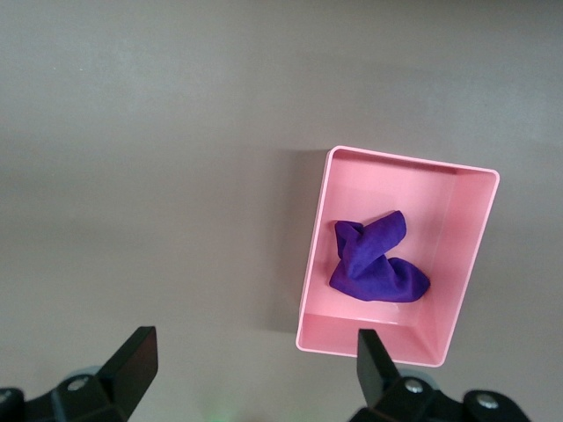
(1) Give me the depth of the cloth at (376, 265).
Solution: 56.4cm
(2) When you look at this photo, can you tell me which of the two, the spot at (169, 302) or the spot at (97, 75), is positioned farther away from the camera that took it?
Solution: the spot at (169, 302)
(3) How far is the spot at (193, 53) from me, looking through this camera?
Solution: 52.5cm
(4) Checking: how far is the spot at (17, 108) from my camera right now?
Solution: 54.6cm
